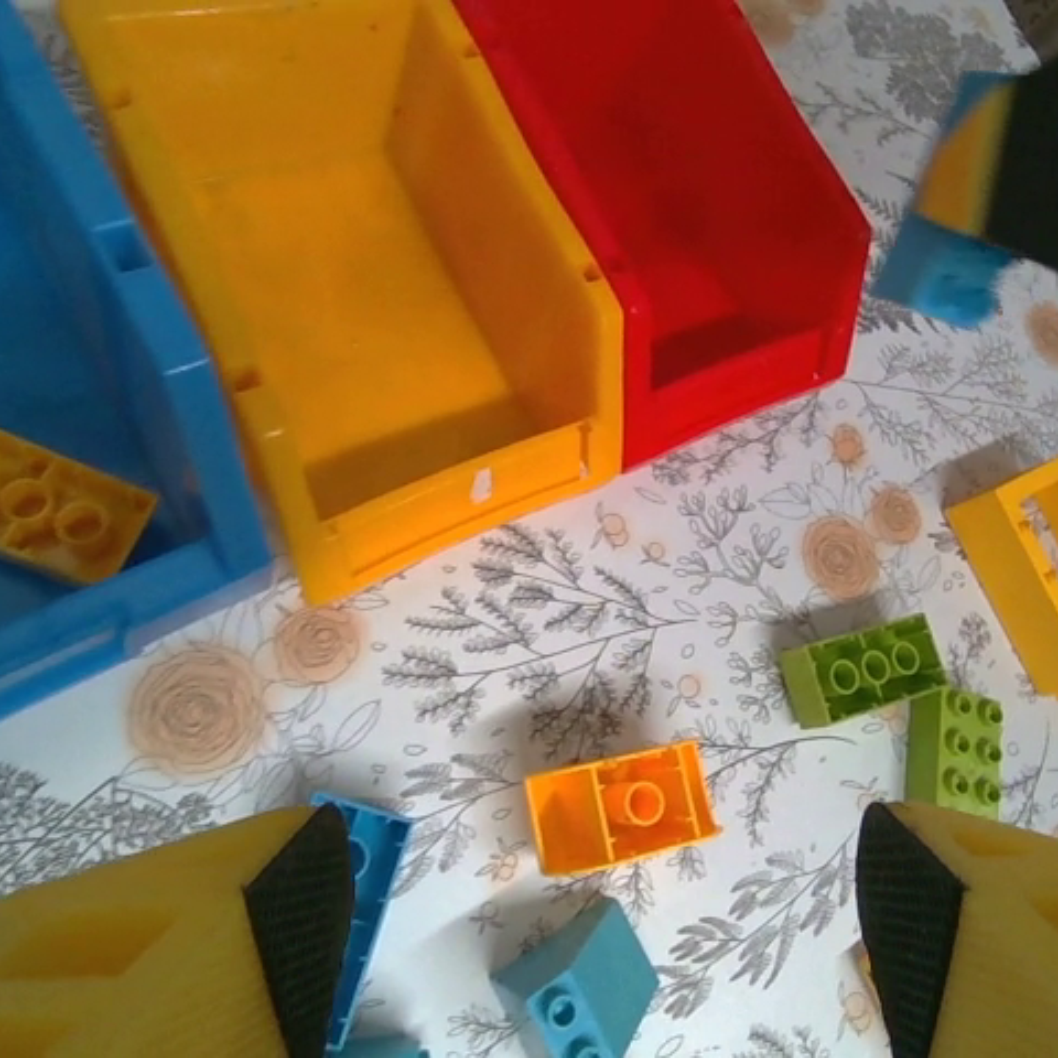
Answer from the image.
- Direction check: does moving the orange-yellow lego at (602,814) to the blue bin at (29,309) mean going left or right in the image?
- left
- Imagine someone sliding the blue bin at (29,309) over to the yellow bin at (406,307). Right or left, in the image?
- right
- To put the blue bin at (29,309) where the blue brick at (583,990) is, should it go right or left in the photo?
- right
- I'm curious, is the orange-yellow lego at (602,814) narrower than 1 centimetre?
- no
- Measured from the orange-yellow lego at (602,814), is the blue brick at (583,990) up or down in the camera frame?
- down
